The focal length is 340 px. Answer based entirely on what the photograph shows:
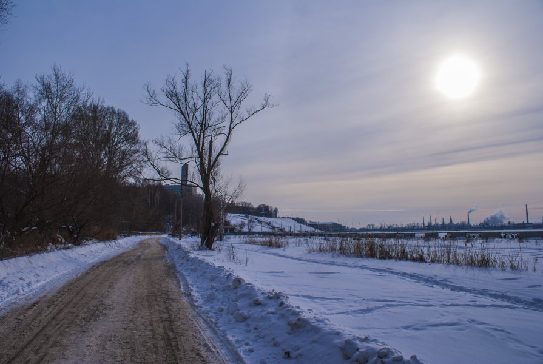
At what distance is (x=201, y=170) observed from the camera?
23.3m

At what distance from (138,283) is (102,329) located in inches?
185

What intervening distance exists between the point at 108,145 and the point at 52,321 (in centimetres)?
2641

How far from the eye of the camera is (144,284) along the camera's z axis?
9.48 metres

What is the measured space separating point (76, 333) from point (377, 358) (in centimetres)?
433

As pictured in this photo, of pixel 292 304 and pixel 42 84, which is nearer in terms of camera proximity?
pixel 292 304

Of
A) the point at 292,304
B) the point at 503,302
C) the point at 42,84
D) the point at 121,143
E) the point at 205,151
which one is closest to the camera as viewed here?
the point at 292,304

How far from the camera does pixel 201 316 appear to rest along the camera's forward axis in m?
6.18

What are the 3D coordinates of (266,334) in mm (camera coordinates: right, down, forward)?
(-71, 2228, 4922)

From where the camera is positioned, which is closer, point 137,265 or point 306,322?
point 306,322

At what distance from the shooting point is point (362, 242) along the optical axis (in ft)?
58.4

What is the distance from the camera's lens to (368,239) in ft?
57.6

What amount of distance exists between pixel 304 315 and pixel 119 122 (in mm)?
30455

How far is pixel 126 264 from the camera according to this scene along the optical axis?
14820 mm

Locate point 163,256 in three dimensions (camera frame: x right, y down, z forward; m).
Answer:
(-6.11, 4.24, 19.06)

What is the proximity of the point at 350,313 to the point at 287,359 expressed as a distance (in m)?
2.13

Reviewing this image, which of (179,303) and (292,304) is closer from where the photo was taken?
(292,304)

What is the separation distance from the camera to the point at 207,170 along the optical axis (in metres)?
23.7

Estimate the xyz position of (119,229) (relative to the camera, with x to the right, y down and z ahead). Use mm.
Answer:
(-20725, 6508, 46062)

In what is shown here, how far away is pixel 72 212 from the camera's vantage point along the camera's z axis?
1839cm

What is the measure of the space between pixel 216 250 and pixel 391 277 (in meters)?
13.8

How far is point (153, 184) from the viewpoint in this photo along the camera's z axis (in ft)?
259

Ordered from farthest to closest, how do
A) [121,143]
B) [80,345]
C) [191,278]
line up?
[121,143]
[191,278]
[80,345]
